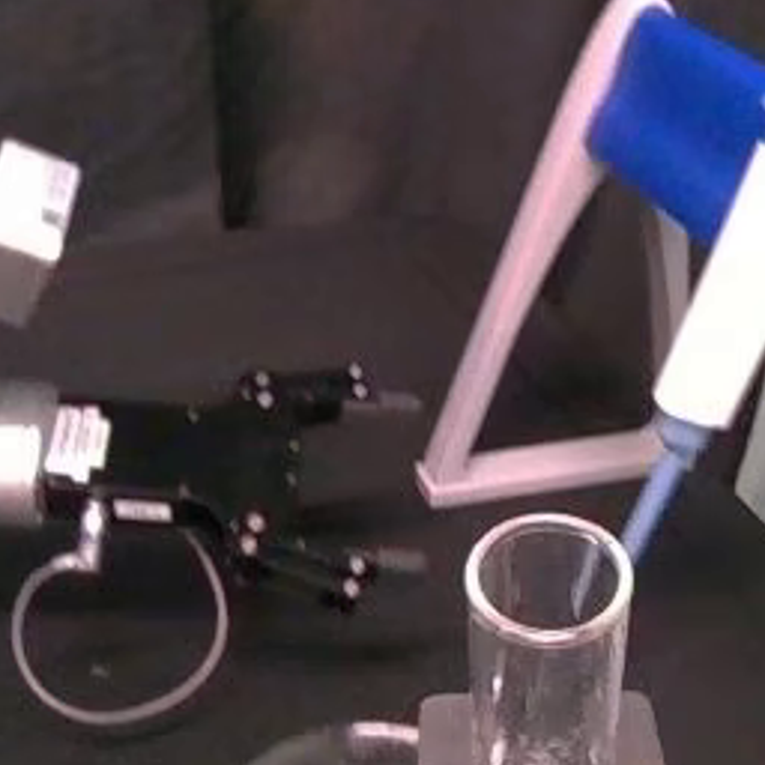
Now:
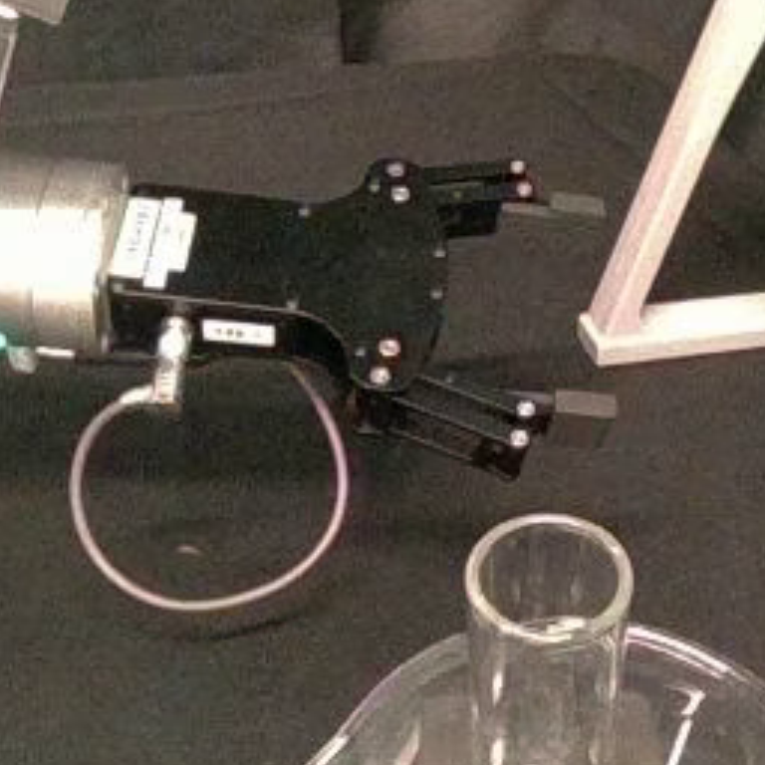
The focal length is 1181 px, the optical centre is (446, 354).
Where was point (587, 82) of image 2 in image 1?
[434, 244]
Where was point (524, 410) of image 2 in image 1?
[356, 567]
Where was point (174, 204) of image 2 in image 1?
[92, 411]
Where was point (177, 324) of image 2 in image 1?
[95, 506]
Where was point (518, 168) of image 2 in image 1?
[356, 373]
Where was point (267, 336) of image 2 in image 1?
[164, 512]
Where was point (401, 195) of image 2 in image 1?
[266, 400]
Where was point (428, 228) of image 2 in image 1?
[286, 425]
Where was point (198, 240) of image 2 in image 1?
[111, 441]
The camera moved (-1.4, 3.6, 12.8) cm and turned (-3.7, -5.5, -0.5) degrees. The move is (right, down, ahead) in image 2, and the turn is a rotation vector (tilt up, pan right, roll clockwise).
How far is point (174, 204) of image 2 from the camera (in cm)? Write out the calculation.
In image 1: (92, 411)
Lens distortion: small
Without the rotation = (92, 411) rotated by (3.7, 5.5, 0.5) degrees = (213, 332)
Parallax in y = 332 - 204 = 128 px
Pixels from centre = 332 - 354 = -22 px
Depth = (focal length * move down - pixels from centre * move ahead) / parallax = (1181 * 3.6 - (-22) * 12.8) / 128 = (4251.6 - (-281.6)) / 128 = 4533.2 / 128 = 35.4 cm
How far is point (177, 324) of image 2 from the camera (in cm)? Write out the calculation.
In image 1: (95, 506)
Lens distortion: small
Without the rotation = (95, 506) rotated by (3.7, 5.5, 0.5) degrees = (216, 424)
Parallax in y = 424 - 324 = 100 px
Pixels from centre = 424 - 354 = 70 px
Depth = (focal length * move down - pixels from centre * move ahead) / parallax = (1181 * 3.6 - 70 * 12.8) / 100 = (4251.6 - 896) / 100 = 3355.6 / 100 = 33.6 cm
